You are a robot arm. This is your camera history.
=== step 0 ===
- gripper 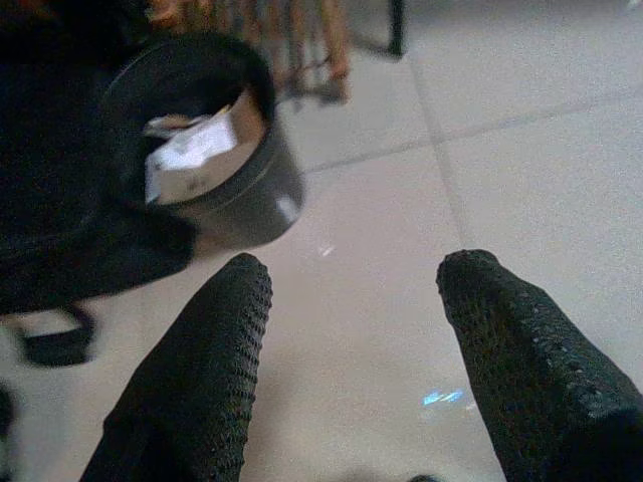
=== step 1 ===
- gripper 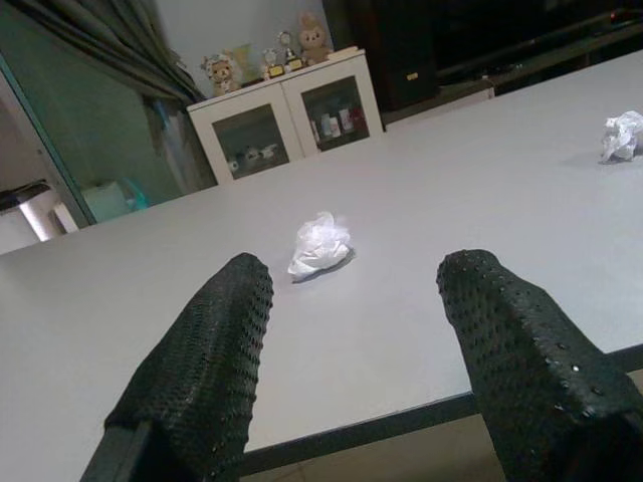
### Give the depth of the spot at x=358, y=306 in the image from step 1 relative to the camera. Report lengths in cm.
31.6

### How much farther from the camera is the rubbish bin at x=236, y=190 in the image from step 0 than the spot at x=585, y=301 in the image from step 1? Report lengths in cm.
24.9

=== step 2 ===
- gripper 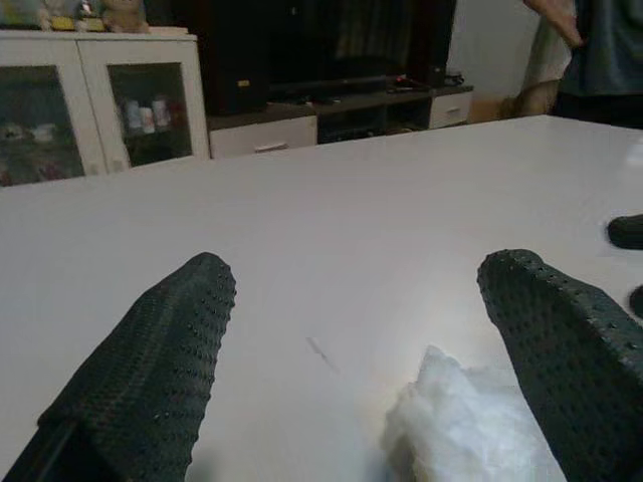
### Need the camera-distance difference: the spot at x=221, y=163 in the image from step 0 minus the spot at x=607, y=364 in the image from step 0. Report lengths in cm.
51.9

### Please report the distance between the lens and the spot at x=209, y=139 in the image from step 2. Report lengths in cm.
119.7

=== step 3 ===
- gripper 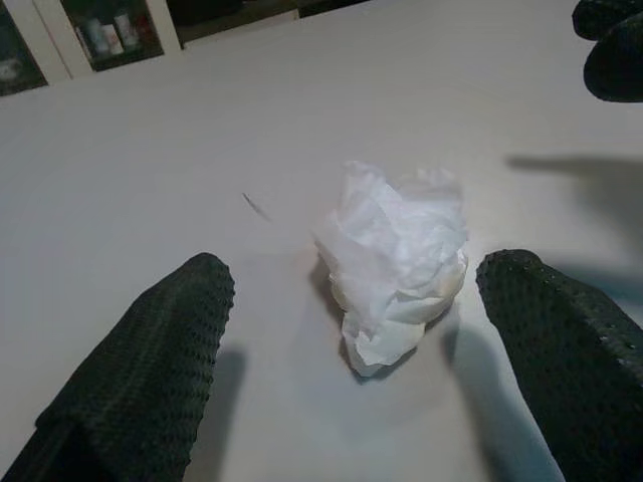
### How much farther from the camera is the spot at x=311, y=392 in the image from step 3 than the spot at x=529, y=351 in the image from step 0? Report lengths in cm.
6.0

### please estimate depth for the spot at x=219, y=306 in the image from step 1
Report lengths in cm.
7.4

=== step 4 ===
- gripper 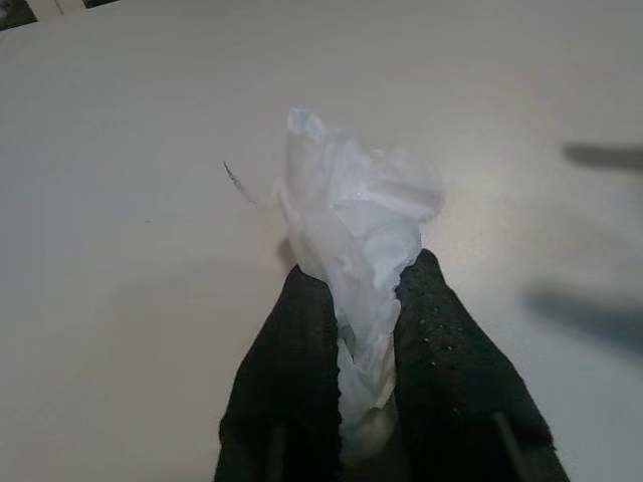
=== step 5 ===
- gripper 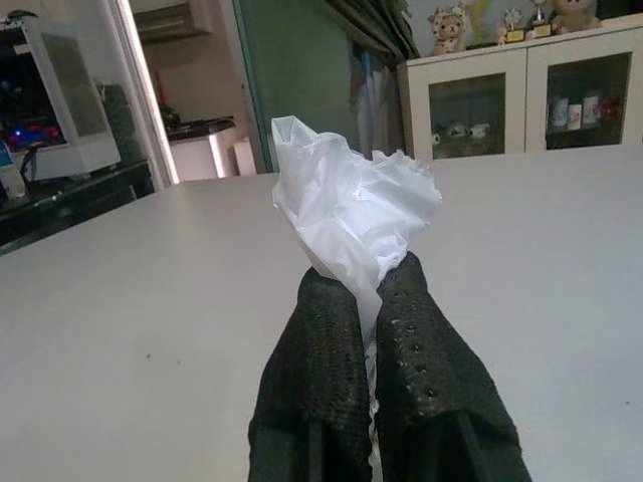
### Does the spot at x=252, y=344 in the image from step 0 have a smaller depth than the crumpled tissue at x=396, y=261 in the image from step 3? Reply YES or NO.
YES

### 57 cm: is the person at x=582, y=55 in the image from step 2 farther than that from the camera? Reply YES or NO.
YES

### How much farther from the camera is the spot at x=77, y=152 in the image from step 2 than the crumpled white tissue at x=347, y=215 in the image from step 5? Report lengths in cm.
89.5

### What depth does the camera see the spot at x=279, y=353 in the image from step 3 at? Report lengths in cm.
13.5

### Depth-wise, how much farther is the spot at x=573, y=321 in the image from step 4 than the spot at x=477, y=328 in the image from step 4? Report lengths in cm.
5.2

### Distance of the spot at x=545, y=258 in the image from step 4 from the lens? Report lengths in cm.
13.5

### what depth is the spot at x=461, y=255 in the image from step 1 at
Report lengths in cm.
9.6

